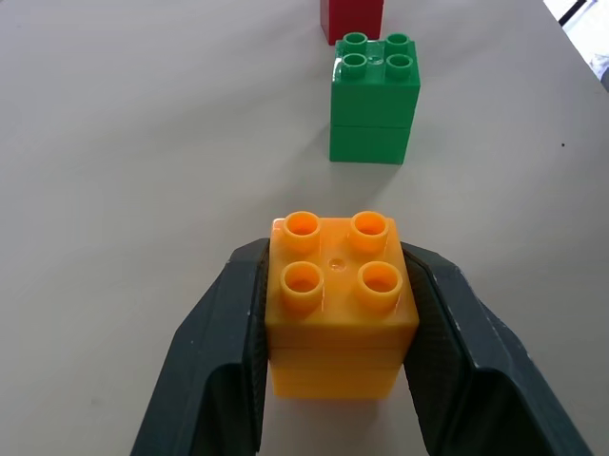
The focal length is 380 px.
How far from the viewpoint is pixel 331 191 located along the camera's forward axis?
0.491 feet

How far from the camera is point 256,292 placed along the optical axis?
0.237ft

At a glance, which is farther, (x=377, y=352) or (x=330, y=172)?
(x=330, y=172)

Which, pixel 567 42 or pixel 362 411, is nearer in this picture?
pixel 362 411

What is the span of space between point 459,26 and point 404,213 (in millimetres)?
153

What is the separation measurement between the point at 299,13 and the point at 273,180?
154mm

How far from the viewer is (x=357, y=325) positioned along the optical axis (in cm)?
7.3

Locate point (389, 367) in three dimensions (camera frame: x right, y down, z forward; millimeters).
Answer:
(19, 32, 86)

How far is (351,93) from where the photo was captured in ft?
0.453

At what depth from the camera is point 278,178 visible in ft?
0.512

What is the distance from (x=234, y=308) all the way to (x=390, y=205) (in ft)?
0.297

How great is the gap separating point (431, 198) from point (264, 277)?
88 mm

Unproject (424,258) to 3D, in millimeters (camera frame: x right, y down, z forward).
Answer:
(26, 6, 82)

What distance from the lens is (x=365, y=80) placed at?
0.448ft

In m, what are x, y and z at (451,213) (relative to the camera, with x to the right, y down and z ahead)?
(0.054, -0.006, 0.137)

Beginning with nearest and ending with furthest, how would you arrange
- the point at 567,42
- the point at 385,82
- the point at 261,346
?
the point at 261,346, the point at 385,82, the point at 567,42

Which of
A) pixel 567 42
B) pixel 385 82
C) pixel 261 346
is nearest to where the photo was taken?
pixel 261 346

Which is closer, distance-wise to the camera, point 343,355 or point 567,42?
point 343,355

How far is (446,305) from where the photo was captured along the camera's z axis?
0.224 ft

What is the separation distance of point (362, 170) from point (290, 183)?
0.099 feet

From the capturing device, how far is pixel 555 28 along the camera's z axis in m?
0.215

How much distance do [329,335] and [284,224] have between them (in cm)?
2.6

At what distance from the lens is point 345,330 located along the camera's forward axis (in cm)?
7.4
